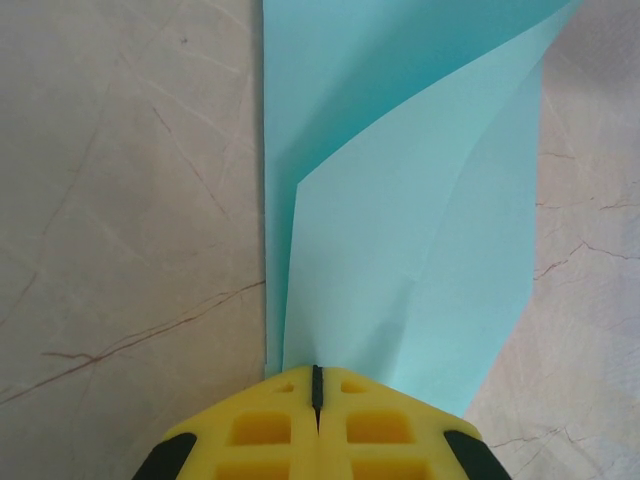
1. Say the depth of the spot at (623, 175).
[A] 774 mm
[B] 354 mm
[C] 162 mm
[C]
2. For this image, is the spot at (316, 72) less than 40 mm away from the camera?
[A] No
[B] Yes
[A]
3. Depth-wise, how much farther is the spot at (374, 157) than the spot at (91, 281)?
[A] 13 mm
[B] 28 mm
[B]
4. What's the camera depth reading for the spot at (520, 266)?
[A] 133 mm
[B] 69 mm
[A]
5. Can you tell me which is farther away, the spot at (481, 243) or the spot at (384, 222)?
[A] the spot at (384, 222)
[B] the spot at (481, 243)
[B]
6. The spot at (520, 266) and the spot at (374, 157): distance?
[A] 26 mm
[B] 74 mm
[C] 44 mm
[B]
